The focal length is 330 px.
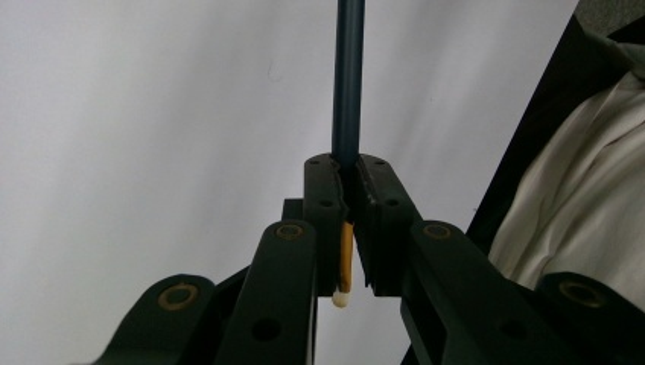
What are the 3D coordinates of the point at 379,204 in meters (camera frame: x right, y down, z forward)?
(0.014, 0.005, 0.083)

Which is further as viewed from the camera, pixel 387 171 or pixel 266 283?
pixel 387 171

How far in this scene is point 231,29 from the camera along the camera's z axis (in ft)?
0.64

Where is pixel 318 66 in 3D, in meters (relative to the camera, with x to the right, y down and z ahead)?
(-0.002, -0.071, 0.202)

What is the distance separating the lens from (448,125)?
0.707ft

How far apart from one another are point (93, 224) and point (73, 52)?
0.331ft

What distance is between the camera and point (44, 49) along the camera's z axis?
186mm

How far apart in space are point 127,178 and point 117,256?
5.0cm

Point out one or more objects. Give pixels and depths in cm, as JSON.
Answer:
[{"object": "shaft", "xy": [347, 78], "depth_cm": 11.8}]

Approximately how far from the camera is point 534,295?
6.2cm

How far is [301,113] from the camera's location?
205 millimetres

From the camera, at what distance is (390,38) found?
0.20 meters

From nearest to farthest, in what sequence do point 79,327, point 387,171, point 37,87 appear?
point 387,171
point 37,87
point 79,327

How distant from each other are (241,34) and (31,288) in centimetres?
20.2

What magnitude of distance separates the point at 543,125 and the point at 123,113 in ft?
1.06

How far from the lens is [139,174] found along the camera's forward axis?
0.655 feet

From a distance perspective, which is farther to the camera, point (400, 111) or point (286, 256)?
point (400, 111)

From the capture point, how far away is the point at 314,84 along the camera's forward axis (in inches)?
8.00
